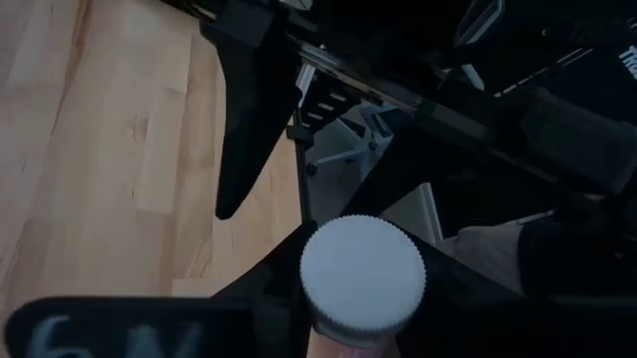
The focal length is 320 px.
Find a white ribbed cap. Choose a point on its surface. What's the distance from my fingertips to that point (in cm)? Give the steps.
Where the fingertips would meet: pixel (350, 238), depth ~ 11.0 cm
White ribbed cap: pixel (363, 274), depth ~ 6.8 cm
Forward = object depth - fingertip depth = 6.8 - 11.0 = -4.2 cm
Right of the fingertips ~ -0.1 cm
Down from the fingertips ~ 0.0 cm
Total distance = sqrt(forward**2 + right**2 + down**2) = sqrt((-4.2)**2 + (-0.1)**2 + 0.0**2) = 4.2 cm
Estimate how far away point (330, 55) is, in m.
0.13
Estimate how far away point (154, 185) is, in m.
0.40
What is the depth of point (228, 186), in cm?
14.0
